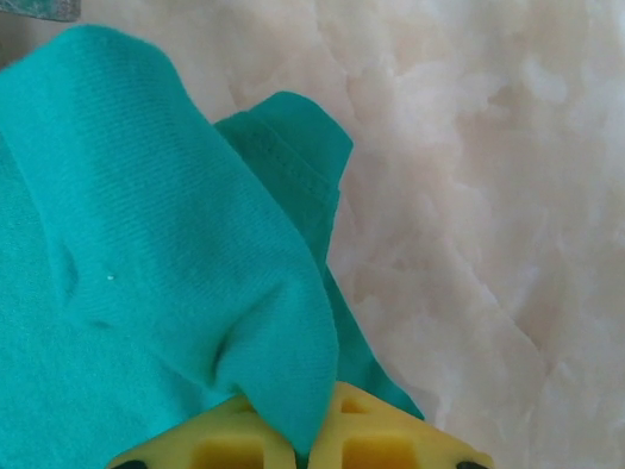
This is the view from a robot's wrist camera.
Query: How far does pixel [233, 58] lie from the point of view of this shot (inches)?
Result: 6.6 in.
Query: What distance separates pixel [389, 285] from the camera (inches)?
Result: 7.3 in.
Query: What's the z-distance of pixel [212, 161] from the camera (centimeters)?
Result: 6.7 cm.
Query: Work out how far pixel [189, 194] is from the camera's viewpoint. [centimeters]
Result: 6.4 cm.
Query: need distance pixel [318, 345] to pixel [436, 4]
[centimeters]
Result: 17.1 cm.
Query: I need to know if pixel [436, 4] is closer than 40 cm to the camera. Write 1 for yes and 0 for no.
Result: 1
